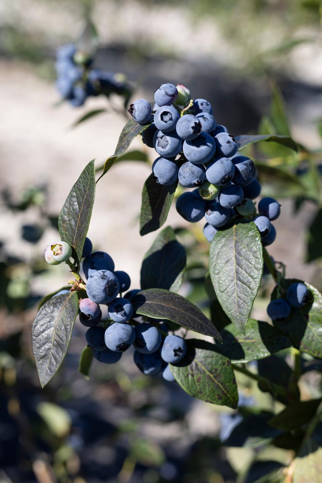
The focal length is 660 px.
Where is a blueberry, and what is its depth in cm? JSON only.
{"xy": [102, 286], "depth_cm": 29.6}
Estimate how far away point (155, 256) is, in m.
0.365
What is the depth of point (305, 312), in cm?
33.4
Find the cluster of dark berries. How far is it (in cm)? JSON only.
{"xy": [202, 163], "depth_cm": 29.7}
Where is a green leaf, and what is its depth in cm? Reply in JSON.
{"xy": [237, 270], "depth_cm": 30.8}
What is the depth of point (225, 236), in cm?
31.8
